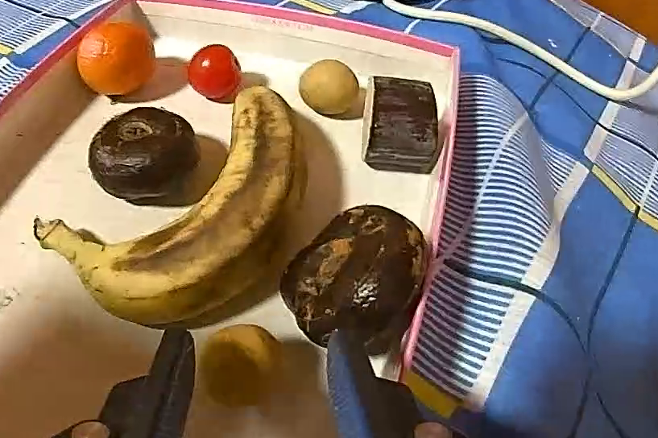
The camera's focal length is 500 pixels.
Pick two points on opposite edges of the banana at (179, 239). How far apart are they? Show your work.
Actual size ≈ 8.7 cm
Edges: (91, 296), (304, 160)
Size in pixels = sqrt((304 - 91)^2 + (296 - 160)^2) = 253 px
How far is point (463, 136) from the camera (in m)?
0.21
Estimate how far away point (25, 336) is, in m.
0.16
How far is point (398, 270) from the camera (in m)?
0.13
